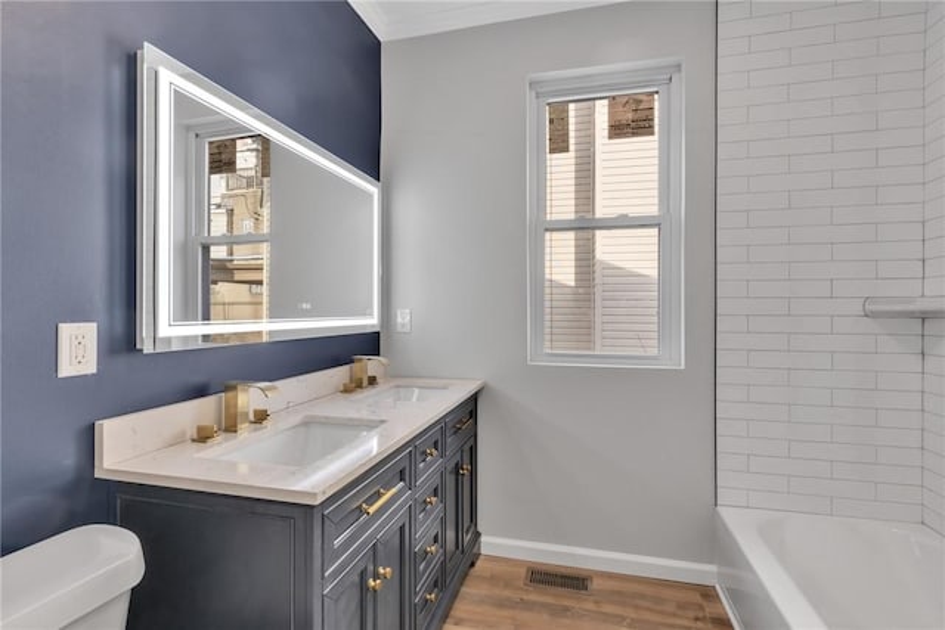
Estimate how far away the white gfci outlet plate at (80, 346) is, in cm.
112.5
